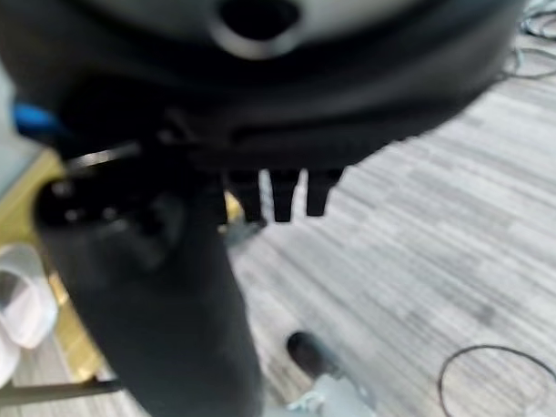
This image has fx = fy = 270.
Pixel column 387, row 136 appears at a camera distance of 61 mm.
From the viewpoint of this photo, pixel column 469, row 218 is 553 mm away.
Looking at pixel column 442, row 279 and pixel column 119, row 340, the camera sits closer to pixel column 119, row 340.
The distance of pixel column 469, row 218 from pixel column 442, row 279 is about 140 mm.
The range from the camera to pixel column 500, row 409 is 412 mm.
The photo places pixel column 415, row 329 at a depth of 499 mm.
Relative to the camera, pixel column 503, row 209 sits at a depth of 540 mm.
